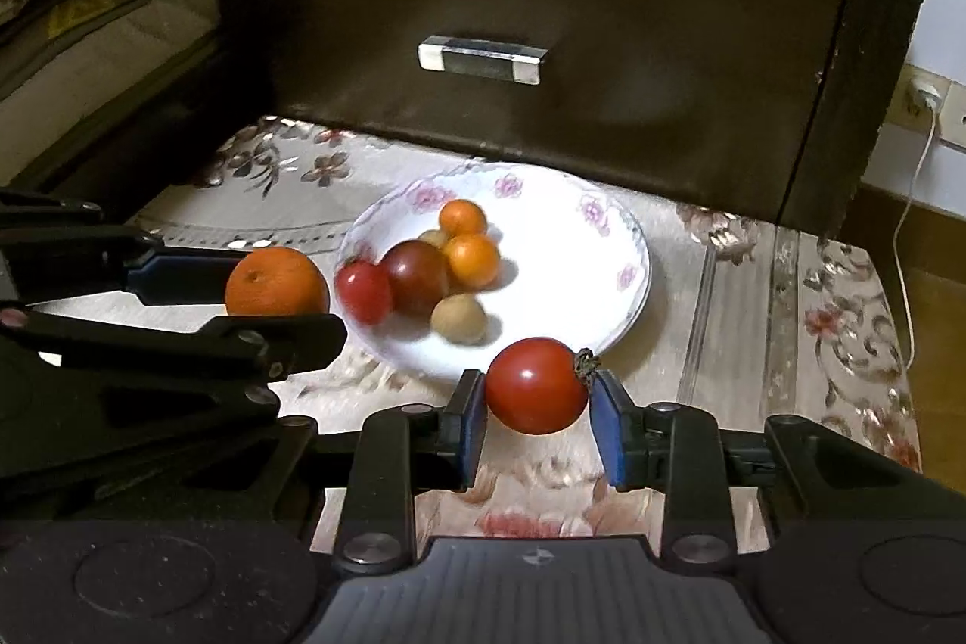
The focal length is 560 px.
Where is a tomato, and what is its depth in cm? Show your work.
Pixel: (535, 385)
Opposite edges: (516, 341), (553, 433)
Apparent size = sqrt((553 - 516)^2 + (433 - 341)^2) = 99 px
Real size ≈ 2.4 cm
Distance from the camera = focal length * real size / apparent size = 560 * 2.4 / 99 = 13.6 cm
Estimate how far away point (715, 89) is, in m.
0.333
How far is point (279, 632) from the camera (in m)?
0.040
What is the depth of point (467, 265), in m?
0.310
